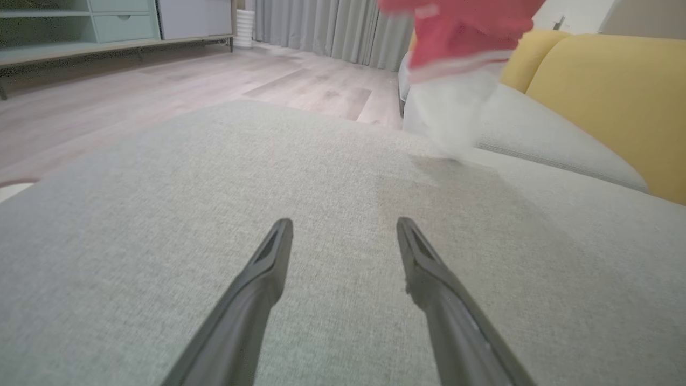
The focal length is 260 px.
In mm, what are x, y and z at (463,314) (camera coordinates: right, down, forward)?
(30, 30, 64)

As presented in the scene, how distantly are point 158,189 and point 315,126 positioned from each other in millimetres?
222

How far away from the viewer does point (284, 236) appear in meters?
0.094

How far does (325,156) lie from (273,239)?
219 millimetres

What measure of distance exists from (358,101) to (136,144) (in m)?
1.792

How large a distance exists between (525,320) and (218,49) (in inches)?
125.27

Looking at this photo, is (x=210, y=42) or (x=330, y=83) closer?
(x=330, y=83)

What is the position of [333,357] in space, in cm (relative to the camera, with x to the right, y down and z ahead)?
(-0.5, 9.0, 13.8)

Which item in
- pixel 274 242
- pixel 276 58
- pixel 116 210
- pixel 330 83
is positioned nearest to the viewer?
pixel 274 242

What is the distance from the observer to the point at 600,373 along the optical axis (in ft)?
0.481

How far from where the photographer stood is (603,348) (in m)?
0.159

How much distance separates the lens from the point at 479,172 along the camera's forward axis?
1.080 ft

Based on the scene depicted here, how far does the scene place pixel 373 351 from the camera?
143mm

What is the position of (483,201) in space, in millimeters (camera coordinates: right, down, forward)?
(146, 9, 271)

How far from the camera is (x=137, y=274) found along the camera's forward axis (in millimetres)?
158

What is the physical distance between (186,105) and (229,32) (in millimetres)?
1615

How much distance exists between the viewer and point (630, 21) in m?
1.212

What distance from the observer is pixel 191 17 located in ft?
6.579

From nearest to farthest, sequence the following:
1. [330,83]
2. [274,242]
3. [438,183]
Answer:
[274,242] < [438,183] < [330,83]

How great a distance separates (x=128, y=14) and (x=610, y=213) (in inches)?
90.28

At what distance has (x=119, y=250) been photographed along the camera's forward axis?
0.170 m

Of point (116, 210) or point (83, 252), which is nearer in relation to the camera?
point (83, 252)

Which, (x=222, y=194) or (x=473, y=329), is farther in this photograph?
(x=222, y=194)
